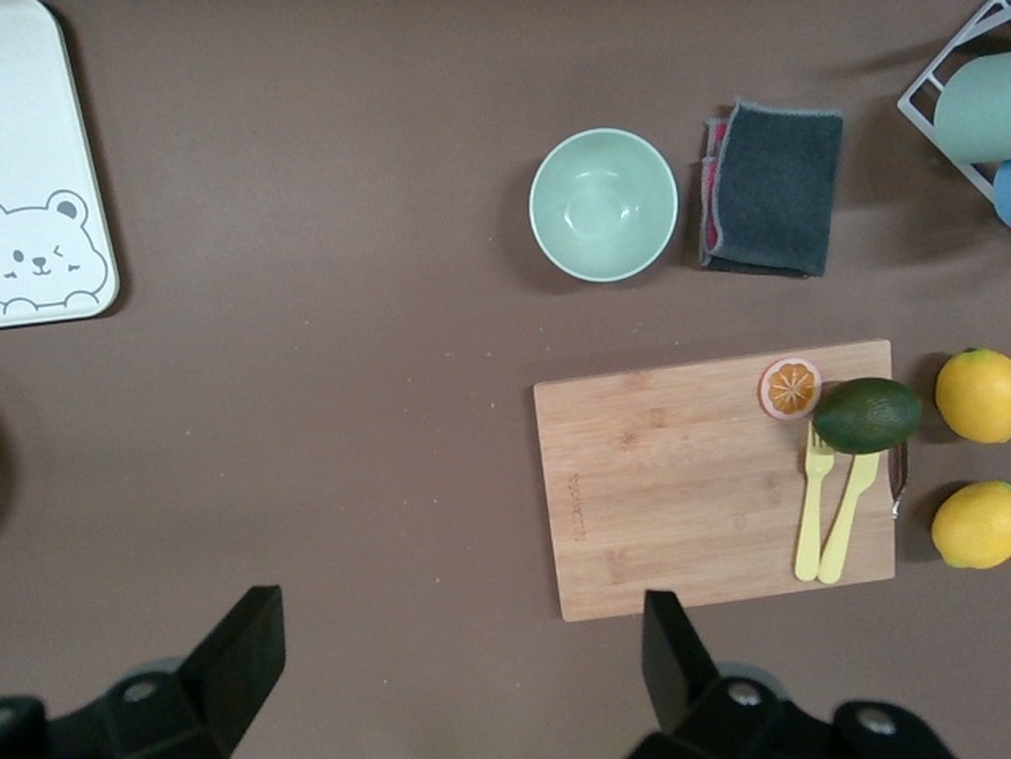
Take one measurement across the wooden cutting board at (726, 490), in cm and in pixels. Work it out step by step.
True span ~ 23.5 cm
Opposite edges: (710, 362), (741, 598)
Apparent span = sqrt((741 - 710)**2 + (598 - 362)**2) = 238 px
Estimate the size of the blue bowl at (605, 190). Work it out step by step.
True span ~ 12.1 cm
Opposite edges: (603, 128), (603, 280)
Apparent span = 280 - 128 = 152 px
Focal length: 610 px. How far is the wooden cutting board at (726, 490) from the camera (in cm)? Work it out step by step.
Depth = focal length * true span / apparent span = 610 * 23.5 / 238 = 60.2 cm
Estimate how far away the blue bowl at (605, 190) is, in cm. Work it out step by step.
Depth = focal length * true span / apparent span = 610 * 12.1 / 152 = 48.6 cm
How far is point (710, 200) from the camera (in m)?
0.524
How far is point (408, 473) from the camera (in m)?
0.584
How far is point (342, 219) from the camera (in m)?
0.544
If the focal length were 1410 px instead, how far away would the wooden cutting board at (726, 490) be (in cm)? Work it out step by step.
Depth = focal length * true span / apparent span = 1410 * 23.5 / 238 = 139.2 cm
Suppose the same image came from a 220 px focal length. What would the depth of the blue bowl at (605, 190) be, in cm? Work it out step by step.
Depth = focal length * true span / apparent span = 220 * 12.1 / 152 = 17.5 cm
